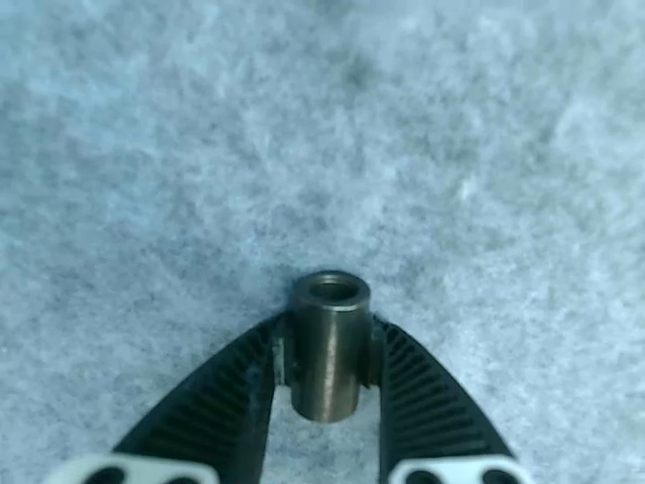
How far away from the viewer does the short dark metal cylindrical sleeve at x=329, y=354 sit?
105 mm, roughly.
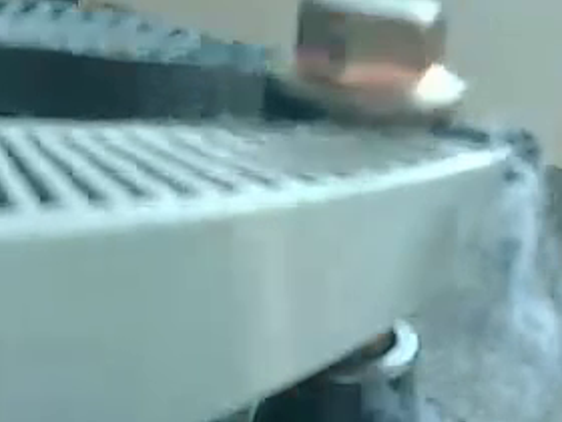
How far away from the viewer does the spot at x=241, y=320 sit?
68 mm, roughly.
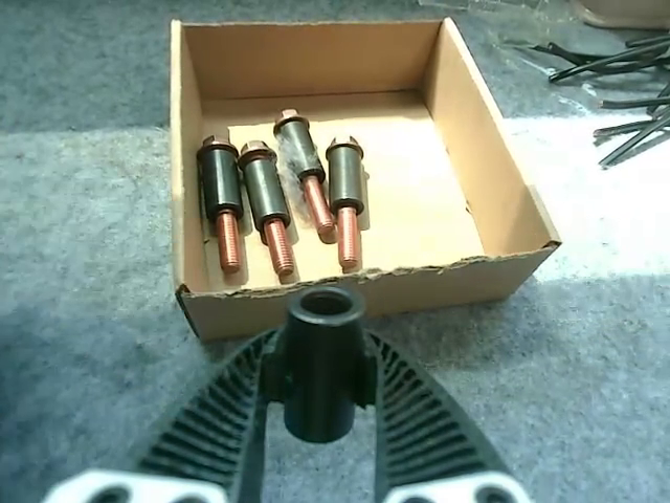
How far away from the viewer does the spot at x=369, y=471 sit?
189 mm, roughly.
